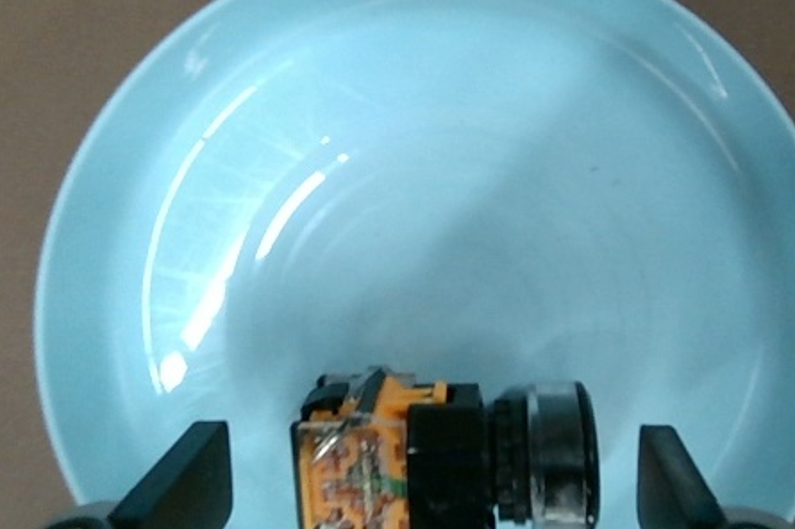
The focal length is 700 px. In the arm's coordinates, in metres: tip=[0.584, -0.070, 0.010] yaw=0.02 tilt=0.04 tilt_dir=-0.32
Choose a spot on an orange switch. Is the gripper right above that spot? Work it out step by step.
Orange switch: at (384, 485)
Where the gripper would land: (434, 462)
Error right in the image ≈ -0.011 m
Error up in the image ≈ 0.002 m
Image right, in the arm's axes = (cos(yaw), sin(yaw)) = (cos(0.02), sin(0.02)) = (1.000, 0.020)
Image up, in the arm's axes = (-sin(yaw), cos(yaw)) = (-0.020, 1.000)
Move = error right · image right + error up · image up = -0.011 · (1.000, 0.020) + 0.002 · (-0.020, 1.000) = (-0.011, 0.002) m
New position = tip + move = (0.584, -0.070) + (-0.011, 0.002) = (0.573, -0.068) m
Length of the move = √((-0.011)² + 0.002²) = 0.011 m
Lined up (within 0.02 m)? 0.011 < 0.02, so yes
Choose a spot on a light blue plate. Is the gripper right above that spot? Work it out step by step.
Light blue plate: at (438, 122)
Where the gripper would land: (434, 462)
Error right in the image ≈ 0.003 m
Error up in the image ≈ 0.081 m
Image right, in the arm's axes = (cos(yaw), sin(yaw)) = (cos(0.02), sin(0.02)) = (1.000, 0.020)
Image up, in the arm's axes = (-sin(yaw), cos(yaw)) = (-0.020, 1.000)
Move = error right · image right + error up · image up = 0.003 · (1.000, 0.020) + 0.081 · (-0.020, 1.000) = (0.001, 0.081) m
New position = tip + move = (0.584, -0.070) + (0.001, 0.081) = (0.585, 0.011) m
Length of the move = √(0.001² + 0.081²) = 0.081 m
Lined up (within 0.02 m)? 0.081 ≥ 0.02, so no
